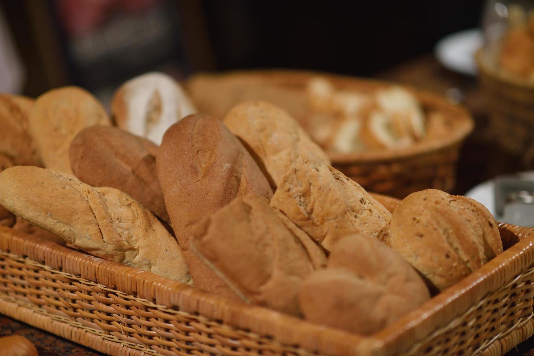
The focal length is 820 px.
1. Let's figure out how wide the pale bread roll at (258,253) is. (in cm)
6.5 cm.
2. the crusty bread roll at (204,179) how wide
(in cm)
8.8 cm.
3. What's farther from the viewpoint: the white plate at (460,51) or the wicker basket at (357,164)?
The white plate.
